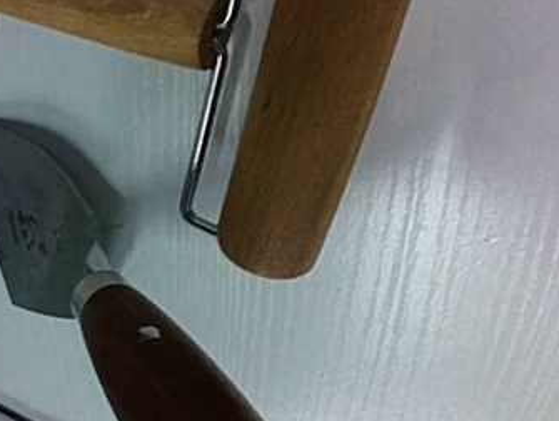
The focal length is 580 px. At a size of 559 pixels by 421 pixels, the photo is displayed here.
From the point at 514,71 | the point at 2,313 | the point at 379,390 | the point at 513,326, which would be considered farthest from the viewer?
the point at 2,313

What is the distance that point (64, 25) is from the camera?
0.459ft

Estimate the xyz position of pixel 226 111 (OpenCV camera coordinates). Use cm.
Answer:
(-1.5, -2.9, 16.4)

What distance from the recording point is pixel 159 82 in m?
0.17

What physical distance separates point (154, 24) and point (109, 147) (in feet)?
0.21

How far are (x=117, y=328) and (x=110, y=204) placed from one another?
0.257 feet

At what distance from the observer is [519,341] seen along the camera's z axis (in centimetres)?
16.2

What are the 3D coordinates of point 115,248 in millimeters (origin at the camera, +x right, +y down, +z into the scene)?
(-59, 14, 203)

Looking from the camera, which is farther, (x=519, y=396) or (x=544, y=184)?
(x=519, y=396)

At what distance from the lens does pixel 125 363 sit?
11.7cm

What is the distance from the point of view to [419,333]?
17.3 cm

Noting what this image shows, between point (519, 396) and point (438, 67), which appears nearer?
point (438, 67)

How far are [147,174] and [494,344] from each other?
122 millimetres

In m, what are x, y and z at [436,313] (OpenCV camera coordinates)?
(0.048, 0.030, 0.168)

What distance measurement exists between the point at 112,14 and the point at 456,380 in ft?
0.49

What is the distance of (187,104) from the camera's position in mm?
167

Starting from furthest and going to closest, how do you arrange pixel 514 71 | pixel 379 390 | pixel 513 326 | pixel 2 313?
1. pixel 2 313
2. pixel 379 390
3. pixel 513 326
4. pixel 514 71

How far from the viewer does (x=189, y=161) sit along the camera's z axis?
0.18m

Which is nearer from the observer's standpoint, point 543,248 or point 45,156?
point 543,248

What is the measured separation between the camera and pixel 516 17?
12.6 centimetres

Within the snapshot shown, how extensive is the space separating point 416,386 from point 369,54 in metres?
0.11

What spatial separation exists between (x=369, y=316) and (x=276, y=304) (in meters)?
0.03

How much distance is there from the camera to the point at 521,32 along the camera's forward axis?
0.417 feet
